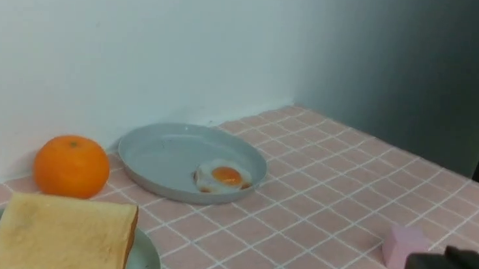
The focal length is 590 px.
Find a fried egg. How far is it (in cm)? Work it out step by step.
Location: (220, 176)
Opposite edges: (193, 176), (250, 176)
Apparent span = 250 - 193 = 57 px
Physical span ≈ 7.4 cm
Distance from the camera = focal length * physical span / apparent span = 590 * 7.4 / 57 = 76.6 cm
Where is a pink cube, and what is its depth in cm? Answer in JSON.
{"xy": [406, 241], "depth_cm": 64.9}
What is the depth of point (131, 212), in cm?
55.6
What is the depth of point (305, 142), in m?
0.958
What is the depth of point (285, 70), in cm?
98.3
